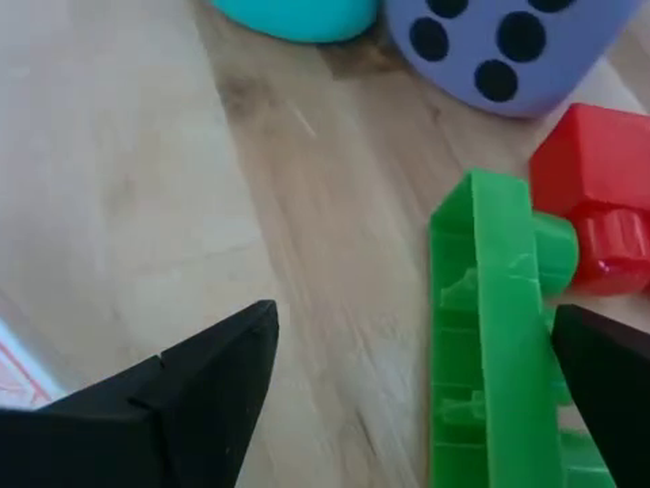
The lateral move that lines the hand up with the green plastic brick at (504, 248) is 1 inch right.
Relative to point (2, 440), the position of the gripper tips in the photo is higher.
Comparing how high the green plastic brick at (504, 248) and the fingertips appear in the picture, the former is higher.
